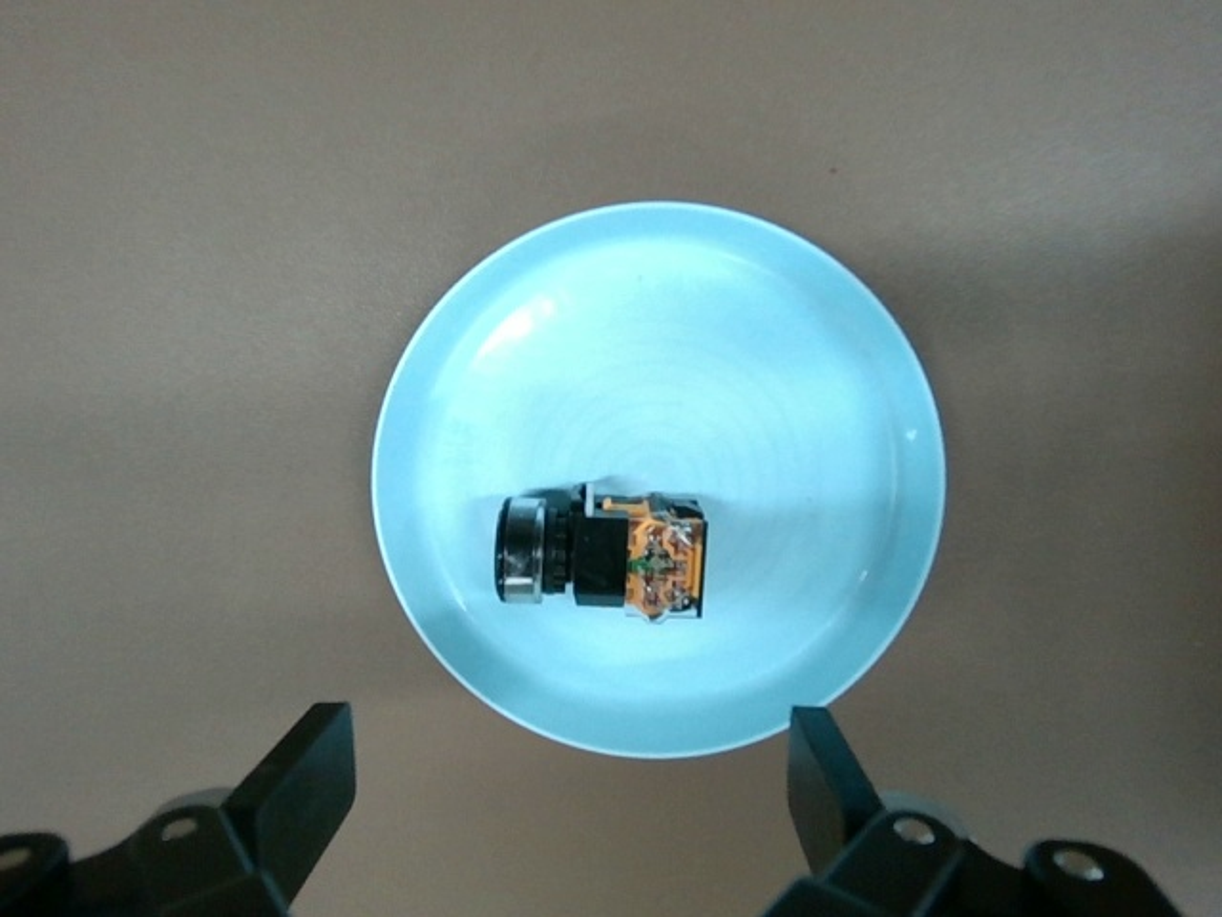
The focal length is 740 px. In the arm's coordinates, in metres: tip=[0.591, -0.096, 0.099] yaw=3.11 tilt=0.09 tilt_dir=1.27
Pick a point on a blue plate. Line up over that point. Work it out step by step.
Blue plate: at (461, 461)
Where the gripper would land: (591, 615)
Gap right in the image ≈ -0.045 m
Gap up in the image ≈ 0.049 m
Image right, in the arm's axes = (cos(yaw), sin(yaw)) = (cos(3.11), sin(3.11)) = (-1.000, 0.032)
Image up, in the arm's axes = (-sin(yaw), cos(yaw)) = (-0.032, -1.000)
Move = gap right × image right + gap up × image up = -0.045 × (-1.000, 0.032) + 0.049 × (-0.032, -1.000) = (0.043, -0.050) m
Goal = tip + move = (0.591, -0.096) + (0.043, -0.050) = (0.634, -0.146) m
Distance to move = √(0.043² + (-0.050)²) = 0.066 m
Lined up before the move (within 0.02 m)? 0.066 ≥ 0.02, so no
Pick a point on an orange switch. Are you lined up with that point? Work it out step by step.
Orange switch: at (608, 554)
Where the gripper would land: (591, 615)
Gap right in the image ≈ 0.006 m
Gap up in the image ≈ 0.022 m
Image right, in the arm's axes = (cos(yaw), sin(yaw)) = (cos(3.11), sin(3.11)) = (-1.000, 0.032)
Image up, in the arm's axes = (-sin(yaw), cos(yaw)) = (-0.032, -1.000)
Move = gap right × image right + gap up × image up = 0.006 × (-1.000, 0.032) + 0.022 × (-0.032, -1.000) = (-0.007, -0.022) m
Goal = tip + move = (0.591, -0.096) + (-0.007, -0.022) = (0.584, -0.118) m
Distance to move = √((-0.007)² + (-0.022)²) = 0.023 m
Lined up (within 0.02 m)? 0.023 ≥ 0.02, so no
